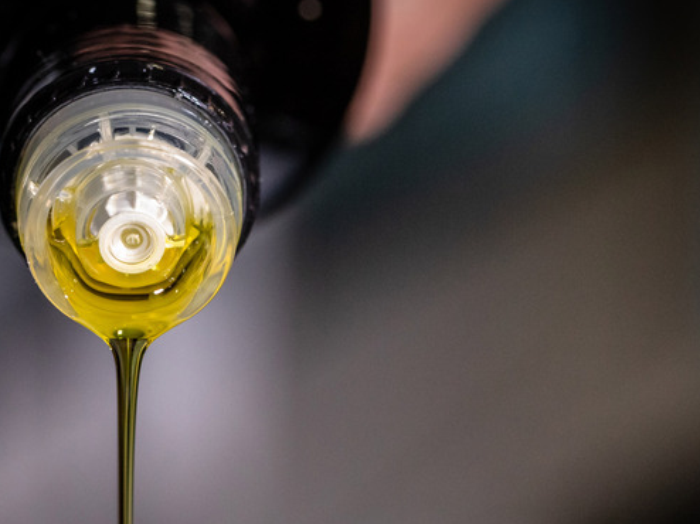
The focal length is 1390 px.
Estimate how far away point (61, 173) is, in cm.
15.9
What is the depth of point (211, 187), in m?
0.161
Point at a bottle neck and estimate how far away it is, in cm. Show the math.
Pixel: (128, 71)
Edges: (12, 105), (241, 94)
Size in the image = sqrt((241 - 12)**2 + (105 - 94)**2) = 229 px
Real size ~ 2.8 cm
Distance = focal length * real size / size in the image = 1390 * 2.8 / 229 = 17.0 cm
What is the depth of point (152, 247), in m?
0.161
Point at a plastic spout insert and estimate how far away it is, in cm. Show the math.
Pixel: (131, 210)
Edges: (128, 334), (131, 88)
Size in the image = sqrt((131 - 128)**2 + (334 - 88)**2) = 246 px
Real size ~ 2.9 cm
Distance = focal length * real size / size in the image = 1390 * 2.9 / 246 = 16.4 cm
